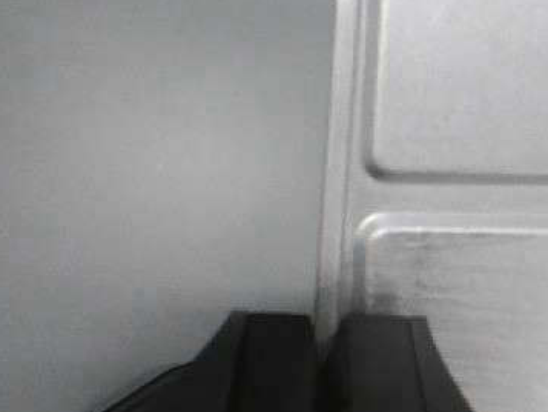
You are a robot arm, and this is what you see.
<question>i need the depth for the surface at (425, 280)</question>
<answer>approximately 15.1 centimetres</answer>
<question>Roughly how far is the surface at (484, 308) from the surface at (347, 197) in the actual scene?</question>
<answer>approximately 3.8 centimetres</answer>
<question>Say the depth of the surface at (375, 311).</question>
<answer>approximately 14.8 centimetres</answer>
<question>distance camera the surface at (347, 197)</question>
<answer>approximately 14.3 centimetres</answer>
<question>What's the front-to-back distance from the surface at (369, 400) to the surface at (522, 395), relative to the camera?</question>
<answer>approximately 6.5 centimetres</answer>
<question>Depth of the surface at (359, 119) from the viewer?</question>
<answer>approximately 14.3 centimetres</answer>
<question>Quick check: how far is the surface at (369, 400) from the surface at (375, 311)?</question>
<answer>approximately 5.3 centimetres</answer>
